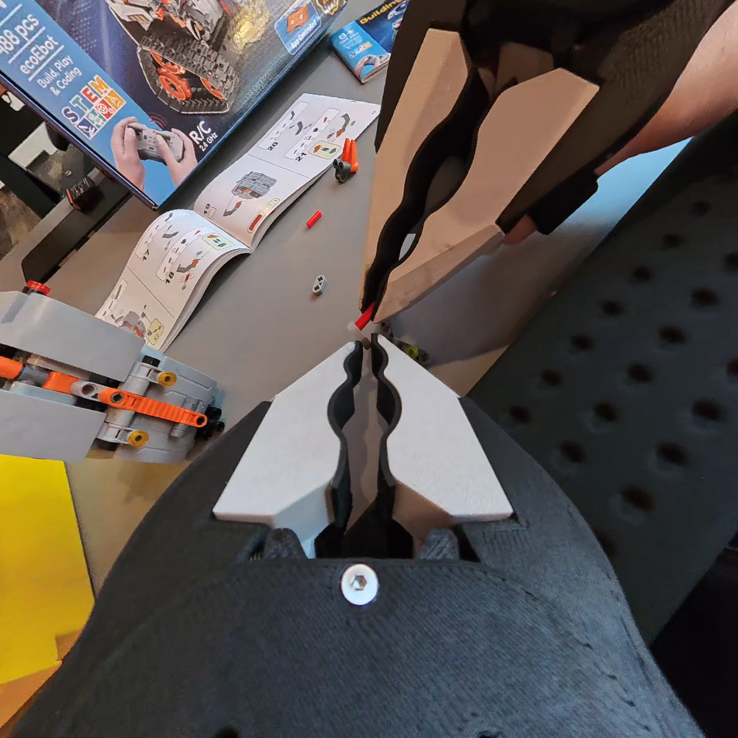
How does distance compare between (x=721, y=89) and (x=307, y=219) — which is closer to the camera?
(x=721, y=89)

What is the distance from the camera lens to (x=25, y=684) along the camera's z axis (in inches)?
5.93

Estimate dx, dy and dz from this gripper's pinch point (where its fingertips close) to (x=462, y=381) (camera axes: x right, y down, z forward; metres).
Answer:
(0.052, 0.021, 0.018)

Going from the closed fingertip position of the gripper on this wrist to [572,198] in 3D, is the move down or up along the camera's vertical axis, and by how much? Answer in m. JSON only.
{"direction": "up", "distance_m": 0.048}

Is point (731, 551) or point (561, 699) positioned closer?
point (561, 699)

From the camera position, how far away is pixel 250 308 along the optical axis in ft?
0.821

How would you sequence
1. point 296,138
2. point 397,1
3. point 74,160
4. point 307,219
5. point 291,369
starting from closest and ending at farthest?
1. point 291,369
2. point 307,219
3. point 296,138
4. point 397,1
5. point 74,160

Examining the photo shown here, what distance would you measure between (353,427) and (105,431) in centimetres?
12.1

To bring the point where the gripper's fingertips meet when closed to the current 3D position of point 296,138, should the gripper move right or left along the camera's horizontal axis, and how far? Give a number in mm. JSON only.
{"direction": "left", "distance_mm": 74}

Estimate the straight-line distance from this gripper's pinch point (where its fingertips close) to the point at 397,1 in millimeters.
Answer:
448

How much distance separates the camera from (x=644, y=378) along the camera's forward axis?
0.411 ft

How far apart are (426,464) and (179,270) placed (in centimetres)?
28.7

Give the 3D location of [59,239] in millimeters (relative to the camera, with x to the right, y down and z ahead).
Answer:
(-431, -180, 432)

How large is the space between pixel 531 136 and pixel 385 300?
0.234 feet

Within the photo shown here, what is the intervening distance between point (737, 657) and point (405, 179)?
0.631 feet

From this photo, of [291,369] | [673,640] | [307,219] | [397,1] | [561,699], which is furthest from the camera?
[397,1]

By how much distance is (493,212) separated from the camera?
10.4cm

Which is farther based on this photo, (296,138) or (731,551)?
(296,138)

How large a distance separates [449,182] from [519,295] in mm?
76

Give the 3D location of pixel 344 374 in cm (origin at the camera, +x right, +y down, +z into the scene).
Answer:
(-0.8, 0.2, 10.7)

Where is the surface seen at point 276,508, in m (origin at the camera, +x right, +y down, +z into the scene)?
(-0.020, 0.029, 0.065)

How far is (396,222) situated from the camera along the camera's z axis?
0.418 ft

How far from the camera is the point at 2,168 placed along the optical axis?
1.139 metres

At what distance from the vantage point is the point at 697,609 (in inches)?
3.99

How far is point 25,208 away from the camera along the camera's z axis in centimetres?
284.1

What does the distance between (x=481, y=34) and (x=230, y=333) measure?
0.730 ft

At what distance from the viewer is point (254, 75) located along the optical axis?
0.325 meters
